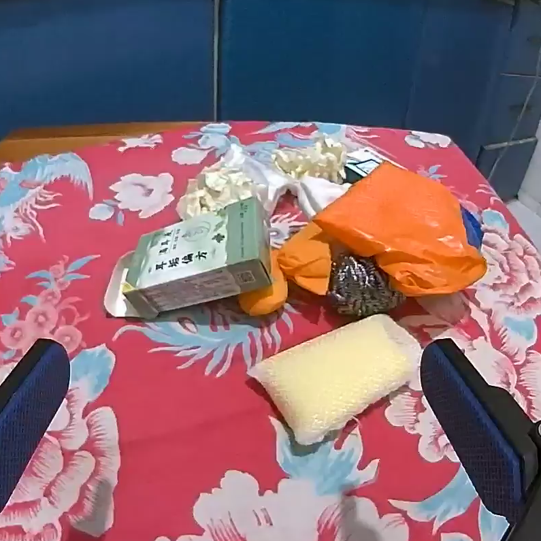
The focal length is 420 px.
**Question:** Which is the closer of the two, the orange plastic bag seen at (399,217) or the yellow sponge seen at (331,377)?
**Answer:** The yellow sponge

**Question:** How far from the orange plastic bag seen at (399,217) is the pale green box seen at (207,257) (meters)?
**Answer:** 0.119 m

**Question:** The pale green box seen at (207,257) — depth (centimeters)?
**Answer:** 23.3 cm

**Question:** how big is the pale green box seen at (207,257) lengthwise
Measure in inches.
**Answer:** 3.5 in

